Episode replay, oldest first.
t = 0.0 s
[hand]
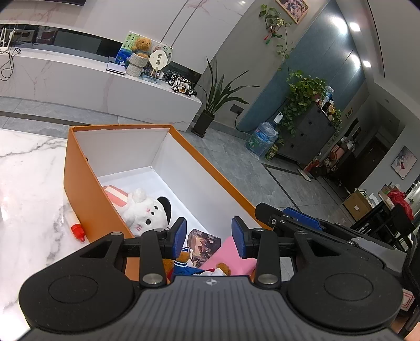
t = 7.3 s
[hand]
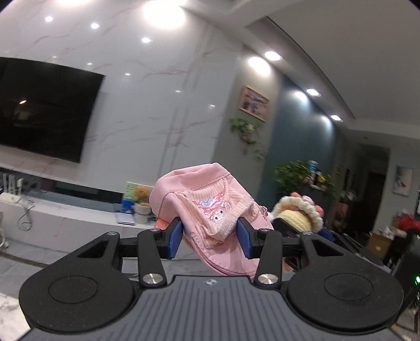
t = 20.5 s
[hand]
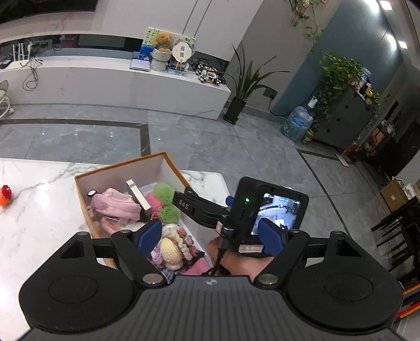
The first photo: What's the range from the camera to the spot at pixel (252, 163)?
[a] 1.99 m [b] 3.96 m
a
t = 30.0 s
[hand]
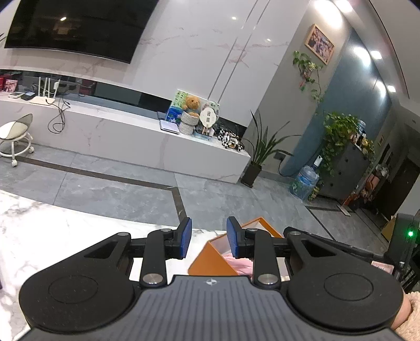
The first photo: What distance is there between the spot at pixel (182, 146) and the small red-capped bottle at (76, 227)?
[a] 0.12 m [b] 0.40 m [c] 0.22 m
c
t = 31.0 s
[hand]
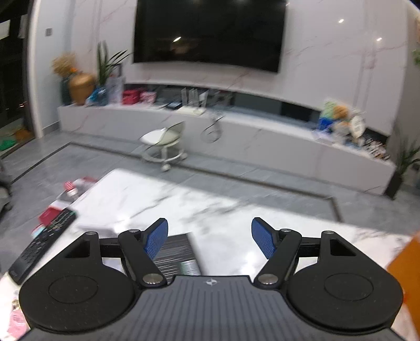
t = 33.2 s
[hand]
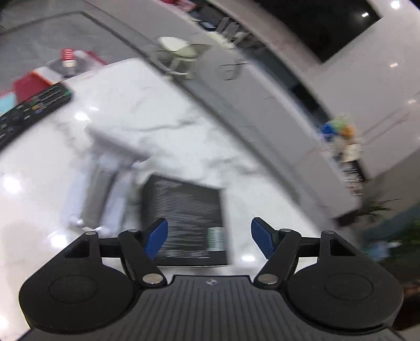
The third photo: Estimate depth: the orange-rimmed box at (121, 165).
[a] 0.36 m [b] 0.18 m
a
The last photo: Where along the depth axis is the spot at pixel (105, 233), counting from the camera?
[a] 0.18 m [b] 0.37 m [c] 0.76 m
a
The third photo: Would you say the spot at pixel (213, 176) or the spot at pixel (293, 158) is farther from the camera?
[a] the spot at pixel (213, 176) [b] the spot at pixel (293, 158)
b
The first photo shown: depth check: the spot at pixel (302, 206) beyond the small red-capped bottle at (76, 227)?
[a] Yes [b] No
a
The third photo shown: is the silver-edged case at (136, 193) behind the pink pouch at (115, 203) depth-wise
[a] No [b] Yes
b
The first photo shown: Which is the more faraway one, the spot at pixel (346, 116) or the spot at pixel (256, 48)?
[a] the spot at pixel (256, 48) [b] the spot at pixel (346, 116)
b
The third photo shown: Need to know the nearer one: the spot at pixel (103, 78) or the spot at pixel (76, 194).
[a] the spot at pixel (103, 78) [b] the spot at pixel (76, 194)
b
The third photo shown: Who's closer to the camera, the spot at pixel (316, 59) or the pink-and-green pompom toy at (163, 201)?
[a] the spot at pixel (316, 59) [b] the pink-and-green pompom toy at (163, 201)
b
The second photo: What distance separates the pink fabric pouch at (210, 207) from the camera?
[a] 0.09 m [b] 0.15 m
b
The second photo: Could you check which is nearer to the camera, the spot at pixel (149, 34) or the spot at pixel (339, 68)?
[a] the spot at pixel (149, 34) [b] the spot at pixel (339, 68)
a
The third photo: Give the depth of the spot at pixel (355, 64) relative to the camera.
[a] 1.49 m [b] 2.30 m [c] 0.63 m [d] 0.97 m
a
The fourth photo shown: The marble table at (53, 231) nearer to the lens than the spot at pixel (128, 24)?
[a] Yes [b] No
a
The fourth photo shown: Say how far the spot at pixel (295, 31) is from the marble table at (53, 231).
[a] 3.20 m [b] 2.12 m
b
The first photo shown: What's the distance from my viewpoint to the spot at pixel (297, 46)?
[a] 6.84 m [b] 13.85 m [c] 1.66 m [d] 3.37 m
c
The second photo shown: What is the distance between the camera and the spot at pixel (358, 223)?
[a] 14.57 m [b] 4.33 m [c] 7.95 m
b
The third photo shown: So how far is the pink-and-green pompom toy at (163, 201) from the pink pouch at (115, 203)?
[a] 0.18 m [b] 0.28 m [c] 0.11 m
c
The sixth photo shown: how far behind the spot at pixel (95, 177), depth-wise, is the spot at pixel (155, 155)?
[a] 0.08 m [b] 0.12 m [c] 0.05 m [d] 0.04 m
b
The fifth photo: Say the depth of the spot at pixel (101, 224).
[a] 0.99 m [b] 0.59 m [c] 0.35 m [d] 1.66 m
c
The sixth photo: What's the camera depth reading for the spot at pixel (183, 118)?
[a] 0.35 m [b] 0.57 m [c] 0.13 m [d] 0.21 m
a
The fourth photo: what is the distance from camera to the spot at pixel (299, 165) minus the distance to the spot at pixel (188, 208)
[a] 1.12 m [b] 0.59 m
a
